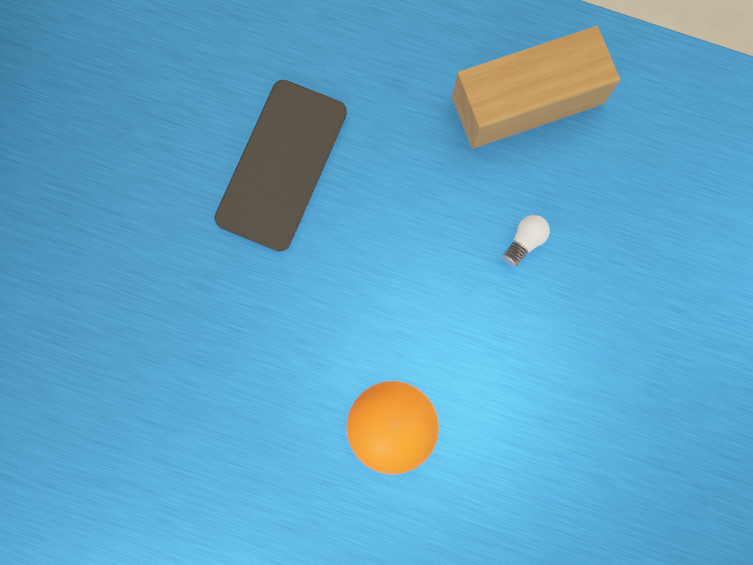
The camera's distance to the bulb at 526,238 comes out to 816 millimetres.
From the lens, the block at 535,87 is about 804 millimetres away.
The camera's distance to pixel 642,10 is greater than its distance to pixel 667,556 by 863 millimetres.
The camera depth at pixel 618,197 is 848 millimetres.
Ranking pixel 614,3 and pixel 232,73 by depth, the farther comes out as pixel 614,3.
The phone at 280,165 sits 840 millimetres from the camera.
